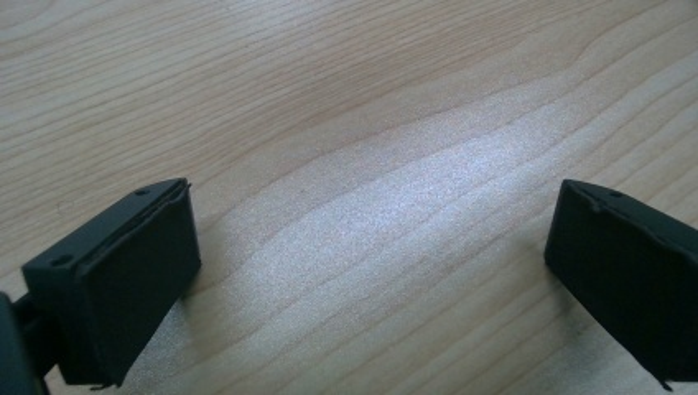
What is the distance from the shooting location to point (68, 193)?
0.103 meters

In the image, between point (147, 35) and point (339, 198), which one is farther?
point (147, 35)

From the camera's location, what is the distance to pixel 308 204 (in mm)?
104

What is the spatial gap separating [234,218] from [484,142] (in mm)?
80

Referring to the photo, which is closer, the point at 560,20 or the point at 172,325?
the point at 172,325

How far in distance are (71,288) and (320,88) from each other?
0.293ft

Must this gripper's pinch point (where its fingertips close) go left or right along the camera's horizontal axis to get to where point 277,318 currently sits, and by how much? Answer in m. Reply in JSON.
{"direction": "left", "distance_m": 0.023}

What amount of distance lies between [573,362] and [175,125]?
0.131 metres

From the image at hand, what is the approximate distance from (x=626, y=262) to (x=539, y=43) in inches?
3.72

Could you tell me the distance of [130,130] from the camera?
0.112 meters

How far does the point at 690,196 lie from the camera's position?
107 mm

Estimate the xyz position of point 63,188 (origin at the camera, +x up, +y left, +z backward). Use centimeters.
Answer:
(0.3, 8.4, -10.4)

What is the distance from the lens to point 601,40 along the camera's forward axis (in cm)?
13.0

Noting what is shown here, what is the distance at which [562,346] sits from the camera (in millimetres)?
90

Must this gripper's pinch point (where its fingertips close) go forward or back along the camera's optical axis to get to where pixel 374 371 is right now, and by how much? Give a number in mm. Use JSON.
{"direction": "back", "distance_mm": 20}

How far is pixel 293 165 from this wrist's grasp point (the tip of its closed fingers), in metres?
0.022

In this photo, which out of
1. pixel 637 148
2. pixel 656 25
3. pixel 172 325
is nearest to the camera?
pixel 172 325

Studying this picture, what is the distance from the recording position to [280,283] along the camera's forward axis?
0.095 meters

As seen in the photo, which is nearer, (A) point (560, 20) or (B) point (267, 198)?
(B) point (267, 198)

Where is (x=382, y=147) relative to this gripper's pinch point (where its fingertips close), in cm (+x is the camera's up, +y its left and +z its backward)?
(1.1, -0.6, -0.4)

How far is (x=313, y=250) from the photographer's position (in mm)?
98

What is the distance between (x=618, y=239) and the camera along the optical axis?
0.067 meters

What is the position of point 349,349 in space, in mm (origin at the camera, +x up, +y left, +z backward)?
(-38, 0, -89)

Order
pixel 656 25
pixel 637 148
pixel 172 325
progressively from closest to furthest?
pixel 172 325, pixel 637 148, pixel 656 25

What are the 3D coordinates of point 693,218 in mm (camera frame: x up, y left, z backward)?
(-6, -101, -104)

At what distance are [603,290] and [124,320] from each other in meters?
0.091

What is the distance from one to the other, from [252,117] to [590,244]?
9.8 centimetres
